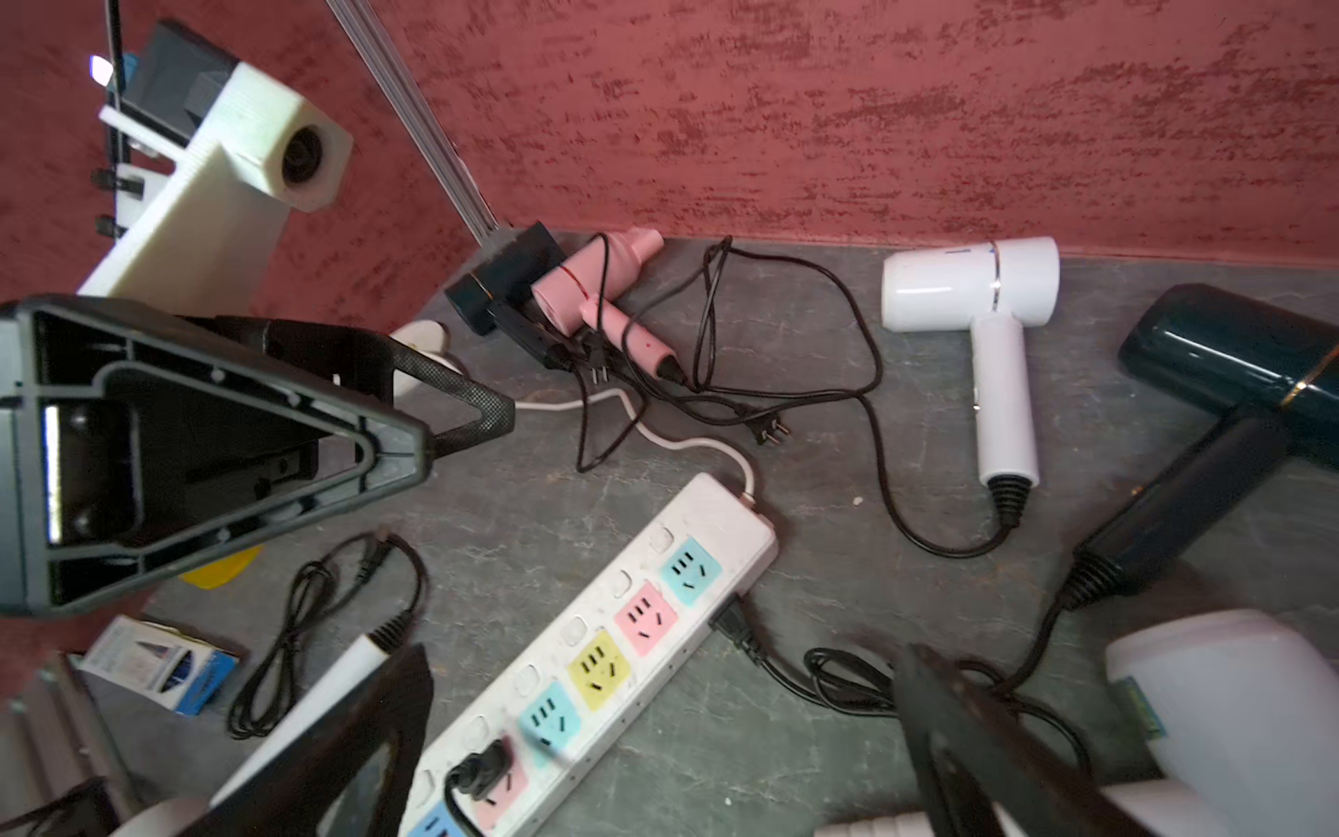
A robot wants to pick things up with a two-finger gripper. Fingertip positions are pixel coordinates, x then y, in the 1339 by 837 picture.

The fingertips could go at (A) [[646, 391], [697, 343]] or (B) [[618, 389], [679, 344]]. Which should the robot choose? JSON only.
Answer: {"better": "B", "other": "off_balance"}

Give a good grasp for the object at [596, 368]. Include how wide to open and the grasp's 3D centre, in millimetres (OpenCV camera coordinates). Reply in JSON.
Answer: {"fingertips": [[613, 376], [671, 340]], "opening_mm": 71, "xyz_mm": [-20, -52, 496]}

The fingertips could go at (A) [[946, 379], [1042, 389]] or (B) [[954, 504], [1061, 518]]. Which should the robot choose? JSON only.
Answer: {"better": "A", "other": "off_balance"}

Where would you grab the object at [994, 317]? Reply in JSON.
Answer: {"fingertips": [[951, 338], [1041, 336]]}

